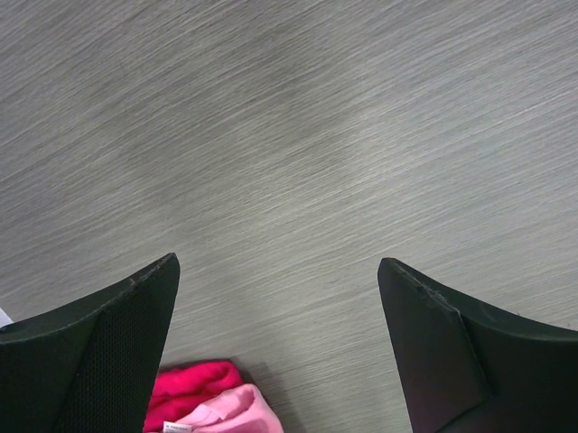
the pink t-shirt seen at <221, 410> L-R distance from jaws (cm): 6.5 to the left
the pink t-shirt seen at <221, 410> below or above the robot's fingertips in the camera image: below
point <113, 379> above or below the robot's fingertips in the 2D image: below
